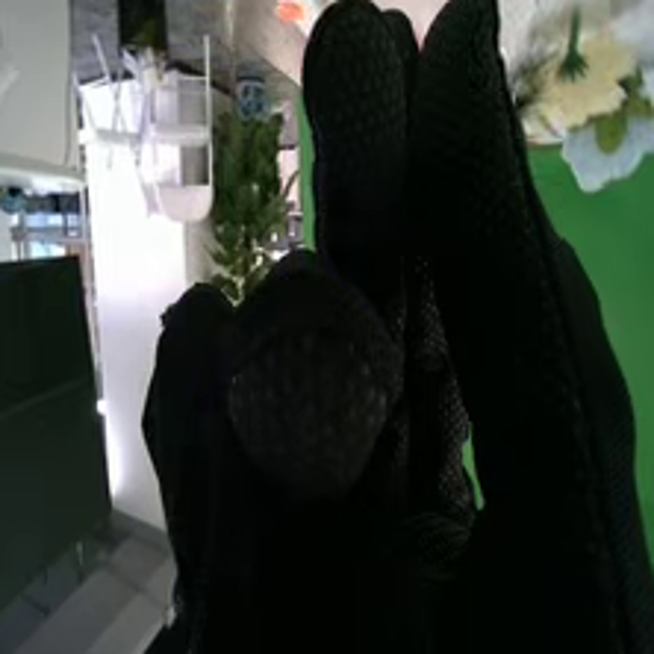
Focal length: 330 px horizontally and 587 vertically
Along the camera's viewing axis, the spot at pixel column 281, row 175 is 282 centimeters out.
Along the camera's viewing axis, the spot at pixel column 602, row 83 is 15 centimeters out.
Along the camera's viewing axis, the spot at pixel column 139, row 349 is 273 centimeters out.
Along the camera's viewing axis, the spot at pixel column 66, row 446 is 69 centimeters out.
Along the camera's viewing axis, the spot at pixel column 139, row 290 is 267 centimeters out.
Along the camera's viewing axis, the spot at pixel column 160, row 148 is 237 centimeters out.
